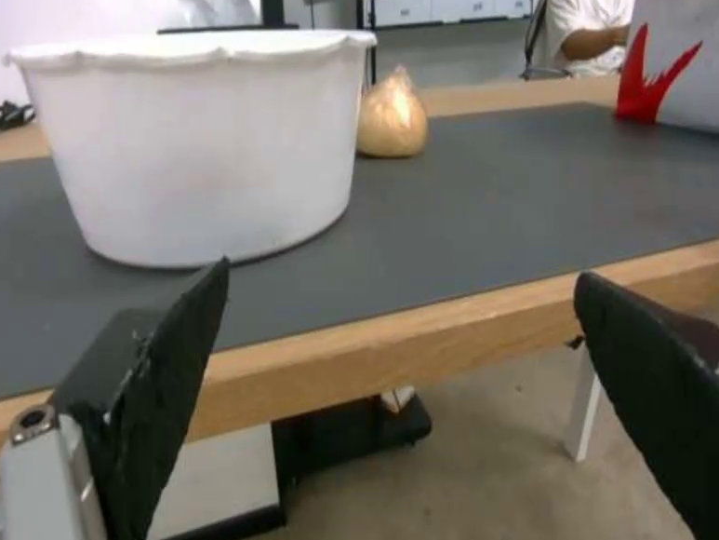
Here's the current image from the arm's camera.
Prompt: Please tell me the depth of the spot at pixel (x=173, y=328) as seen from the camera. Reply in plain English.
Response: It's roughly 0.099 meters from the lens.

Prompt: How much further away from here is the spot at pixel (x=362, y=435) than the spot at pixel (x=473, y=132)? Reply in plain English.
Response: Around 0.739 meters deeper.

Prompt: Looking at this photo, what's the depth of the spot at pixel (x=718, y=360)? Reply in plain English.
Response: Somewhere near 0.084 meters.

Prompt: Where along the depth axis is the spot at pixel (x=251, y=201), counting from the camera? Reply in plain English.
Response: About 0.266 meters from the camera.

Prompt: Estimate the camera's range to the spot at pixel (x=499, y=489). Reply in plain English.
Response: 1.180 meters.

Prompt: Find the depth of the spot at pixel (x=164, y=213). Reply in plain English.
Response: The depth is 0.256 meters.

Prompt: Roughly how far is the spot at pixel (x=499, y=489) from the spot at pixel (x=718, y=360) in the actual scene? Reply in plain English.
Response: About 1.214 meters apart.

